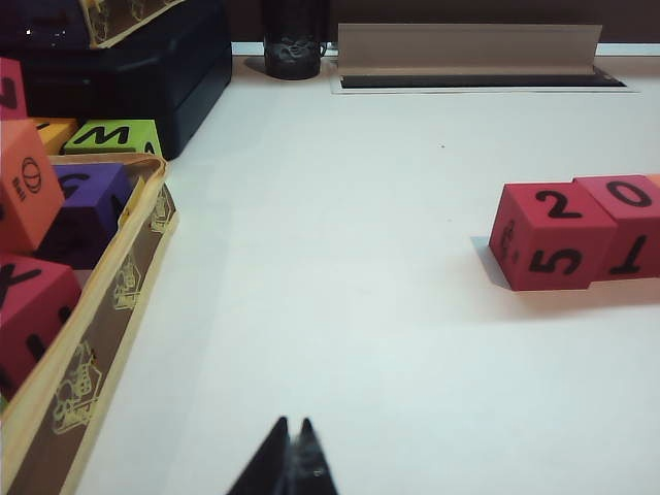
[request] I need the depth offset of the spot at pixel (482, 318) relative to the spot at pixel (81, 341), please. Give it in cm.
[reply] Close to 7.7 centimetres.
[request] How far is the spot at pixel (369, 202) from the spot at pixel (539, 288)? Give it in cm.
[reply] I'd say 14.7 centimetres.
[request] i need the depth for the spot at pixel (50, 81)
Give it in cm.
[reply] That's 36.7 centimetres.
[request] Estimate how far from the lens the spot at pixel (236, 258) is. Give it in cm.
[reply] Close to 32.5 centimetres.
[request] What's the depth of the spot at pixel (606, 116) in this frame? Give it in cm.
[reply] Close to 53.7 centimetres.
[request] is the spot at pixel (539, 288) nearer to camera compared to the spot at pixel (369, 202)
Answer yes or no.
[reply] Yes
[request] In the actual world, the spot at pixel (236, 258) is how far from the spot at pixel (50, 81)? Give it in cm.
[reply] About 21.0 centimetres, straight-line.
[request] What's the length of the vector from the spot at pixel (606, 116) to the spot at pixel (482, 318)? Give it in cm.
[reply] Straight line: 38.6 centimetres.
